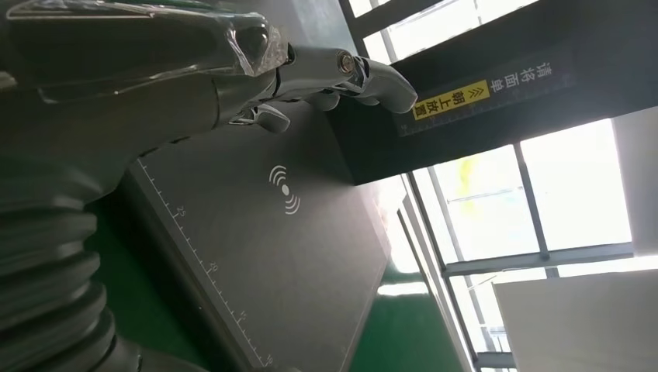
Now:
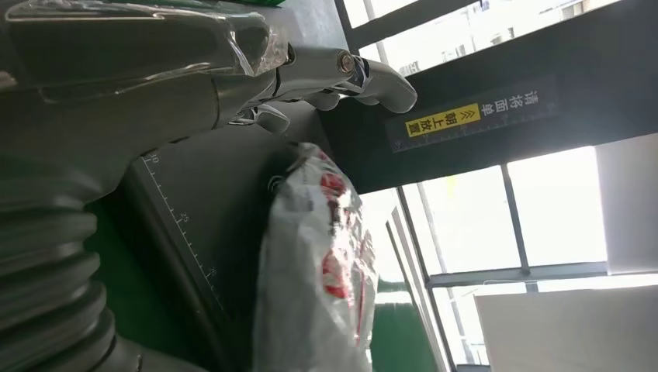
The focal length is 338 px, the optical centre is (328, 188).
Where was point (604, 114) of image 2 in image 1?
[624, 82]
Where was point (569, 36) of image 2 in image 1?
[583, 0]
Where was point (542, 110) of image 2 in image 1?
[557, 82]
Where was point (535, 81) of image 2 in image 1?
[546, 52]
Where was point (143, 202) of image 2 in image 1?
[137, 197]
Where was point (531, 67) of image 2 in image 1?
[542, 37]
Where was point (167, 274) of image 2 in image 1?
[166, 271]
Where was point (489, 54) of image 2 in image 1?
[496, 27]
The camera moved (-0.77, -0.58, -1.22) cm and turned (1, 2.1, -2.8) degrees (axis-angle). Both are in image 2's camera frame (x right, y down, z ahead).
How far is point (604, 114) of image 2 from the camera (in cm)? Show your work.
Same point in image 1: (624, 82)
Lens distortion: small
With the camera's turn undone = (624, 82) rotated by (-1, -2.1, 2.8) degrees = (606, 105)
Parallax in y = 105 - 114 = -9 px, too small to triangulate
Depth by eye ~ 34.8 cm
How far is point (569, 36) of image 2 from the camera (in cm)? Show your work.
Same point in image 1: (583, 0)
Lens distortion: small
With the camera's turn undone = (583, 0) rotated by (-1, -2.1, 2.8) degrees = (570, 24)
Parallax in y = 24 - 36 = -12 px
Pixels from centre = 24 - 188 = -164 px
Depth = (focal length * move down - pixels from centre * move ahead) / parallax = (338 * (-0.58) - (-164) * (-1.22)) / (-12) = (-196.04 - 200.08) / (-12) = -396.12 / (-12) = 33.0 cm
